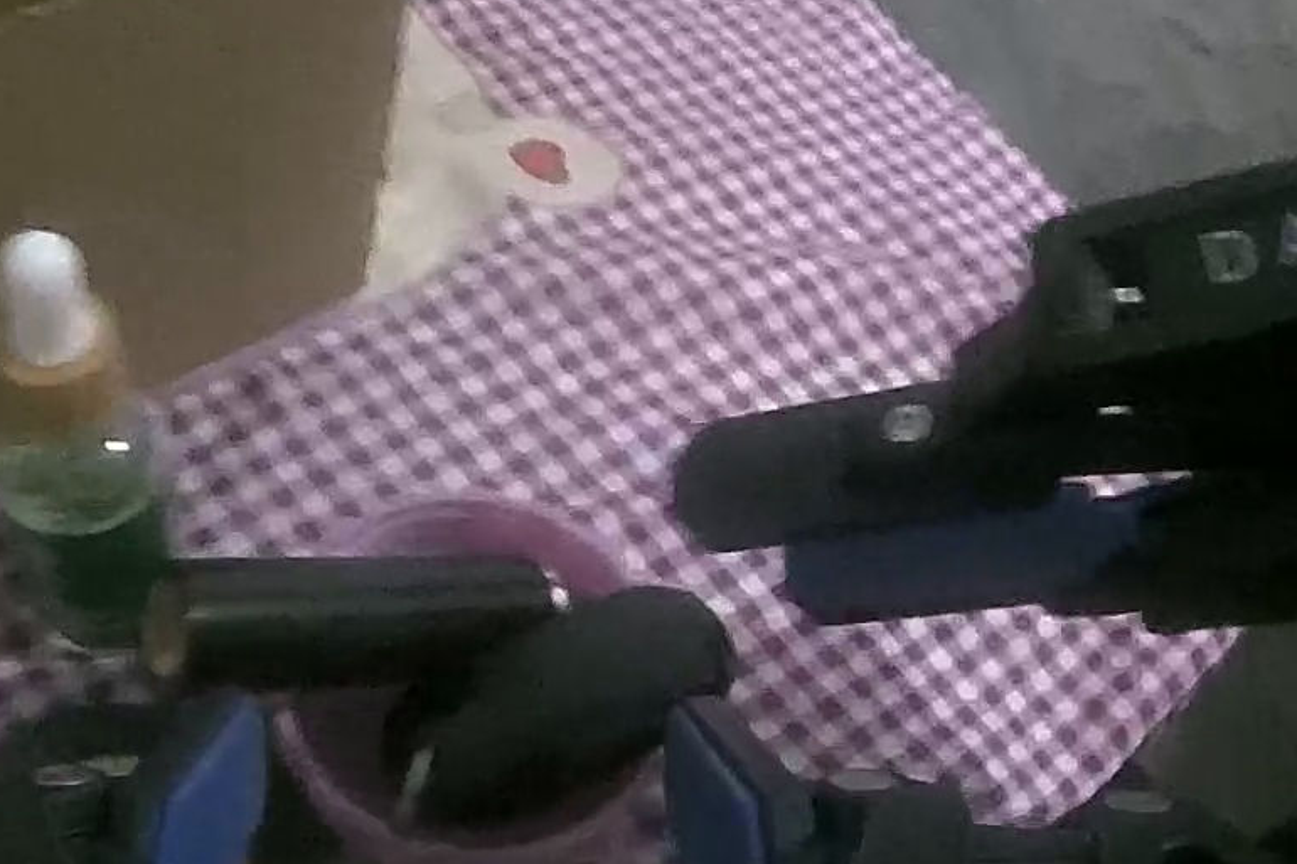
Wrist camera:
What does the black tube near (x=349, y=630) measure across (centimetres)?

roughly 2.1 cm

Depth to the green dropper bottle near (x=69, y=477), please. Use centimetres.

roughly 18.7 cm

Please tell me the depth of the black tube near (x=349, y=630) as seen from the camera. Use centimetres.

roughly 20.0 cm

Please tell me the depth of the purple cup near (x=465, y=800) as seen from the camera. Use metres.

roughly 0.198 m

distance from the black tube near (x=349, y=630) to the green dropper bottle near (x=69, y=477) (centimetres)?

roughly 5.0 cm

